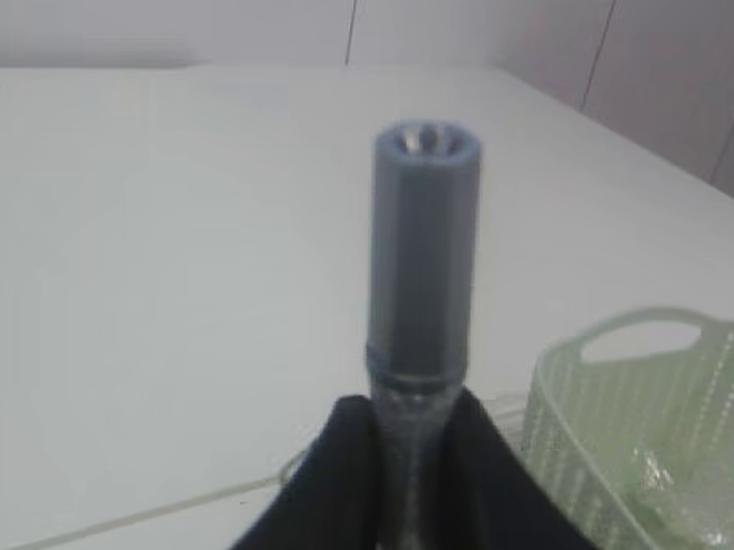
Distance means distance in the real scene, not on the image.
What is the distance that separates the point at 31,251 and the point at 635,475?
0.376 metres

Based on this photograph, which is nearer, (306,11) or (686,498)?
(686,498)

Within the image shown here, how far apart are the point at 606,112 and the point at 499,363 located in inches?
30.86

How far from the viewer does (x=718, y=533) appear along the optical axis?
0.337 m

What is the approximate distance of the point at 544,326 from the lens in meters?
0.511

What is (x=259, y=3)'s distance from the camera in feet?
2.803

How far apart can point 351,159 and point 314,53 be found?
268 millimetres

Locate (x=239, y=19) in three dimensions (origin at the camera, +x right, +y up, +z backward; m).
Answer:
(-0.139, 0.278, -0.855)

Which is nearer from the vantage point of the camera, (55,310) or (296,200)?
(55,310)

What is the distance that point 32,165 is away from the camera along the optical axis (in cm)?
60.1

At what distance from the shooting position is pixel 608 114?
114.5 cm

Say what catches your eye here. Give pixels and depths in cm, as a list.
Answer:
- silver-grey glue pen (421,264): 9.7 cm

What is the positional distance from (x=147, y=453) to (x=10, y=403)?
0.244 feet

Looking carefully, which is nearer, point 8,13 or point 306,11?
point 8,13

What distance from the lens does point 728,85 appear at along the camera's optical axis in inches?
47.87

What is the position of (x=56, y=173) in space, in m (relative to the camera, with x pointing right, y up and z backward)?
(-0.230, 0.076, -0.594)

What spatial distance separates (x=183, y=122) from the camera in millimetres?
714

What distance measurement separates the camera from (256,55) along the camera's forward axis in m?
0.884
